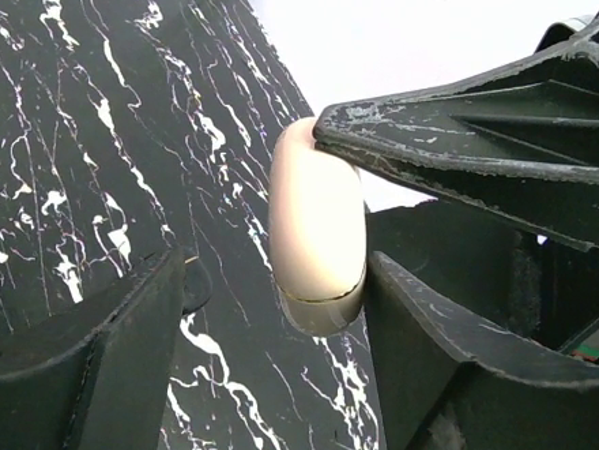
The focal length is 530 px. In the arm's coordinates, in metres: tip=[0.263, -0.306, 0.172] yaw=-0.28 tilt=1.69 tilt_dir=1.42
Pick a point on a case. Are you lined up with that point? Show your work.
Case: at (316, 227)
Spot straight below the gripper: (270, 266)
Offset right in the picture: about -0.016 m, ignoring height (the point only appears right of the landing spot because of the viewpoint)
Offset up in the picture: about -0.017 m, ignoring height (the point only appears above the landing spot because of the viewpoint)
Picture right, in the arm's axes = (cos(yaw), sin(yaw)) = (cos(-0.28), sin(-0.28)) = (0.961, -0.276)
Picture up, in the arm's axes = (-sin(yaw), cos(yaw)) = (0.276, 0.961)
Move = offset right * picture right + offset up * picture up = -0.016 * (0.961, -0.276) + (-0.017) * (0.276, 0.961) = (-0.020, -0.012) m
Target = tip + move = (0.263, -0.306) + (-0.020, -0.012) = (0.243, -0.318) m
Distance to move = sqrt((-0.020)^2 + (-0.012)^2) = 0.023 m
Lined up (within 0.02 m)? 0.023 >= 0.02, so no
